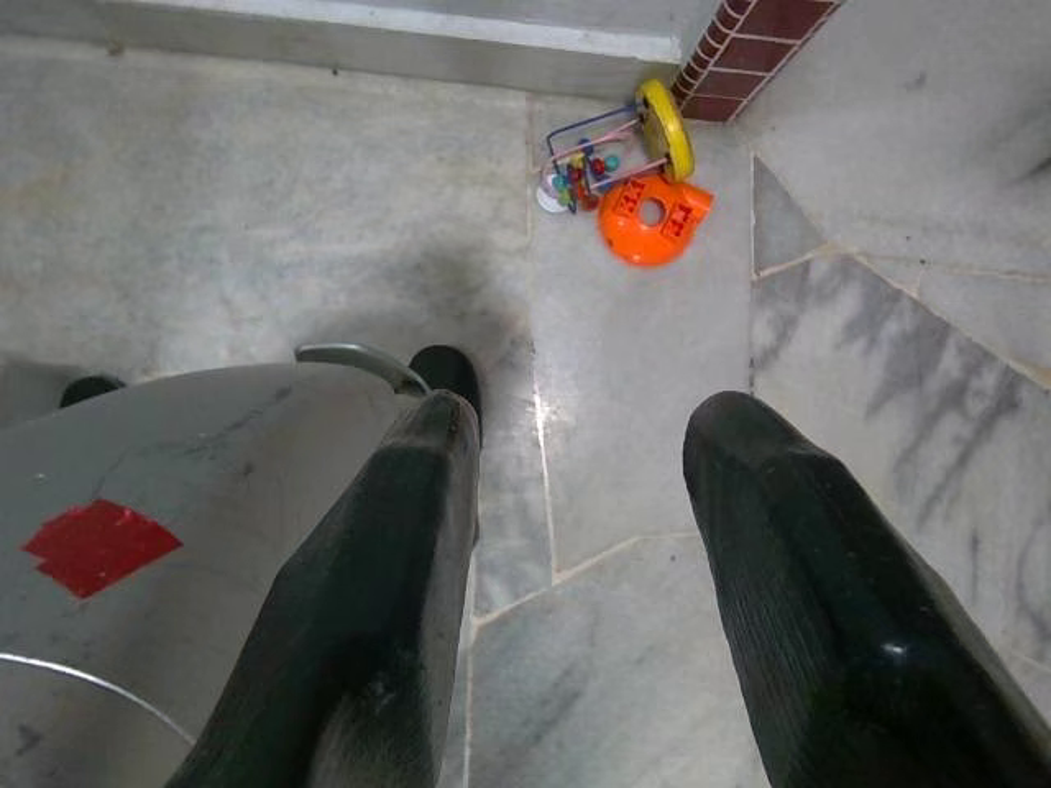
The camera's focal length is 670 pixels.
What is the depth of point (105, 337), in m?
0.606
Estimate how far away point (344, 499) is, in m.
0.069
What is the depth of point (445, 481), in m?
0.072
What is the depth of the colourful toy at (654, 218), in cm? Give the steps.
Actual size ≈ 8.2 cm
Edge pixels: (610, 190), (689, 240)
Size in the image = √((689 − 610)² + (240 − 190)²) = 93 px
Depth = focal length × actual size ÷ size in the image = 670 × 8.2 ÷ 93 = 59.1 cm
